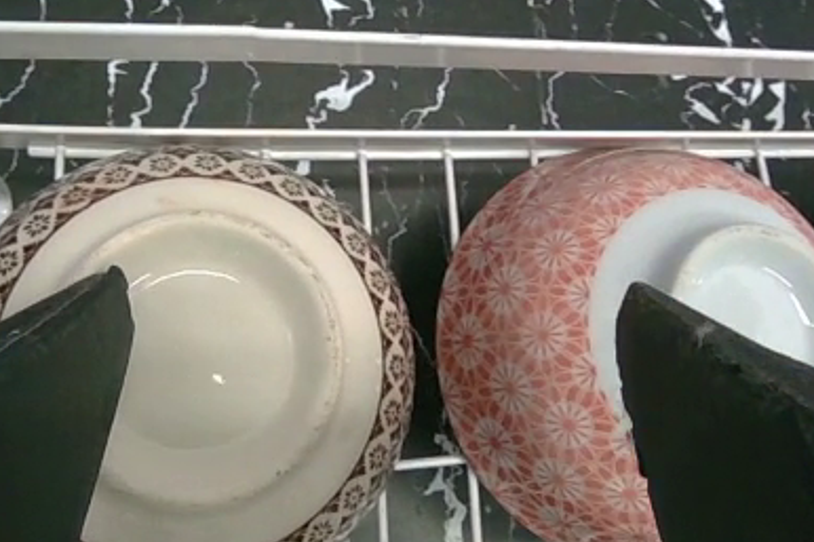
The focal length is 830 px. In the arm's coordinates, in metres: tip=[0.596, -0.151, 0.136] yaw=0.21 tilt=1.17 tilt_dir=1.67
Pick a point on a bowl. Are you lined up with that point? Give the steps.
Bowl: at (264, 403)
Going straight down, the gripper lands at: (352, 312)
Gap right in the image ~ -0.017 m
Gap up in the image ~ -0.018 m
Image right, in the arm's axes = (cos(yaw), sin(yaw)) = (cos(0.21), sin(0.21)) = (0.978, 0.208)
Image up, in the arm's axes = (-sin(yaw), cos(yaw)) = (-0.208, 0.978)
Move = gap right * image right + gap up * image up = -0.017 * (0.978, 0.208) + (-0.018) * (-0.208, 0.978) = (-0.013, -0.021) m
New position = tip + move = (0.596, -0.151) + (-0.013, -0.021) = (0.583, -0.172) m
Length of the move = sqrt((-0.013)**2 + (-0.021)**2) = 0.025 m
Lined up (within 0.02 m)? 0.025 >= 0.02, so no
